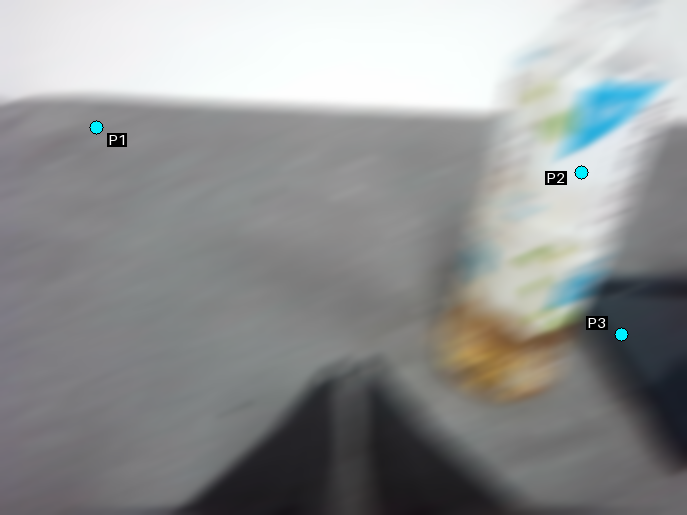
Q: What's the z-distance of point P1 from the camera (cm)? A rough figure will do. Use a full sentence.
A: Point P1 sits 57 cm from the camera.
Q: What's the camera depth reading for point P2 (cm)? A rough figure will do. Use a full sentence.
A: The depth of point P2 is 18 cm.
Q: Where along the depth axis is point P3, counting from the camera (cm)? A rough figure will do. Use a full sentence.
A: The estimated depth of point P3 from the camera is 32 cm.
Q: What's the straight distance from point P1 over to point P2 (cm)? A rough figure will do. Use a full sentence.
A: Point P1 and point P2 are 56 cm apart.
